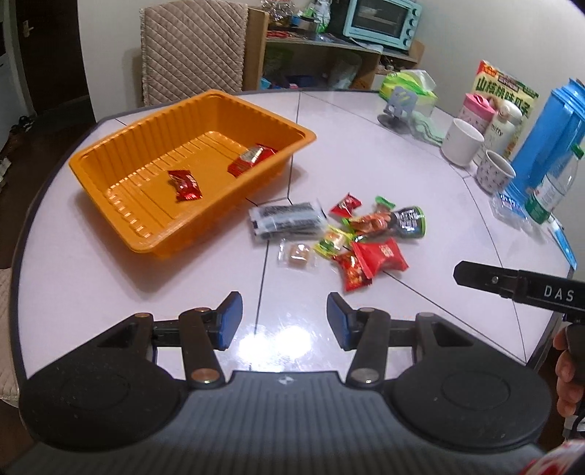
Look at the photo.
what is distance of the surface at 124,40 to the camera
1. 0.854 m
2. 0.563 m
1
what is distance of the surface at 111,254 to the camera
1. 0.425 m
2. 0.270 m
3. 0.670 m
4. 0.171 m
2
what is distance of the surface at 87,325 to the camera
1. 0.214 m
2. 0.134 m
1
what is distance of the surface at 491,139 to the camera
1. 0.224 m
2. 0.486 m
2
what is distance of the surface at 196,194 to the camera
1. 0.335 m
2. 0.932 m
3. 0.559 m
1
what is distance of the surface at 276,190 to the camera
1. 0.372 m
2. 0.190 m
1
